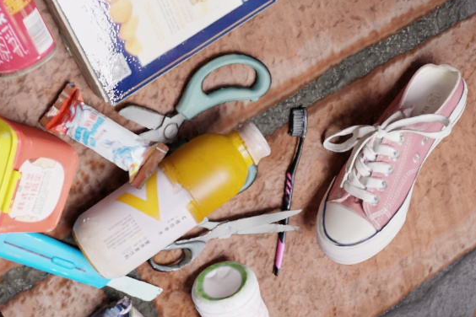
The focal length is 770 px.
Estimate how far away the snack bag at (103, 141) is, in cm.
66.1
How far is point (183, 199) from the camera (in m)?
0.661
